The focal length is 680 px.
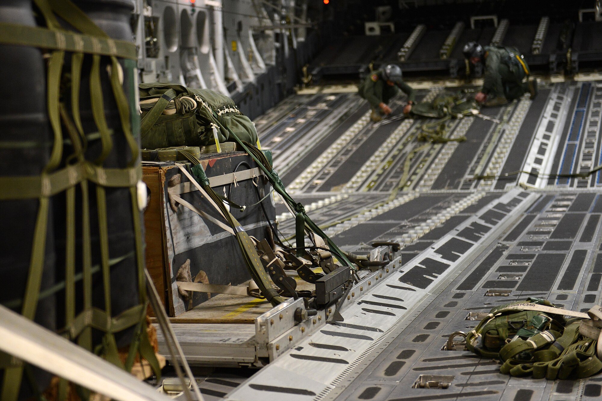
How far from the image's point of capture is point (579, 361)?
2611 mm

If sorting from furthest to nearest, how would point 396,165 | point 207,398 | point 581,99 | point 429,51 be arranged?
point 429,51 → point 581,99 → point 396,165 → point 207,398

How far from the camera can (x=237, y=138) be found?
390 cm

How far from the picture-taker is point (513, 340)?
2.84 m

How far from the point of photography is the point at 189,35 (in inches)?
407

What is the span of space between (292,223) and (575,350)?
4.59 meters

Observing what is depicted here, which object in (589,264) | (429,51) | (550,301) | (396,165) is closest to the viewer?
(550,301)

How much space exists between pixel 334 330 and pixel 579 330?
111 cm

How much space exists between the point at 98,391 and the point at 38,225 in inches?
14.9

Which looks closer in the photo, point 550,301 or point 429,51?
point 550,301

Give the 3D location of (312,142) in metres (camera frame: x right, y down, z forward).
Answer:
(0.18, -0.90, 10.59)

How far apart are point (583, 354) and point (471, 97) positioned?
9377 millimetres

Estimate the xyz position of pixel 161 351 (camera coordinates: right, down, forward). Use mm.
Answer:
(-626, 678, 3055)

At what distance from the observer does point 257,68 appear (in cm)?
1263

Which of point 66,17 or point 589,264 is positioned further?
point 589,264

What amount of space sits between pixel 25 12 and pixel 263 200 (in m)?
2.74

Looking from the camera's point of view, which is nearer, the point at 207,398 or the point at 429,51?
the point at 207,398

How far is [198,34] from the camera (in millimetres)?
10867

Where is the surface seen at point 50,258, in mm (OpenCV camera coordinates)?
(-566, 130, 1539)

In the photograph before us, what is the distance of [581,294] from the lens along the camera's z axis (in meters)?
3.94

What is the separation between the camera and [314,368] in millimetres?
2846

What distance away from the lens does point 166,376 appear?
2959mm

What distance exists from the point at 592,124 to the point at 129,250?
9.76m
